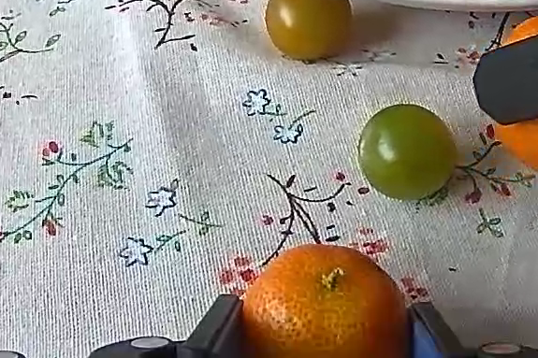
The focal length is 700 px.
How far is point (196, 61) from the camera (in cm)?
22.2
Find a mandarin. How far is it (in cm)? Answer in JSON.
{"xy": [325, 328], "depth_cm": 13.0}
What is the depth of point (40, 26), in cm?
23.8
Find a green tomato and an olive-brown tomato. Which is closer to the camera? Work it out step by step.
Green tomato: pixel (405, 151), depth: about 18.4 cm
Olive-brown tomato: pixel (307, 20), depth: about 21.8 cm
Comparison: 18.4 < 21.8
Answer: green tomato
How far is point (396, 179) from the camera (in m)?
0.186
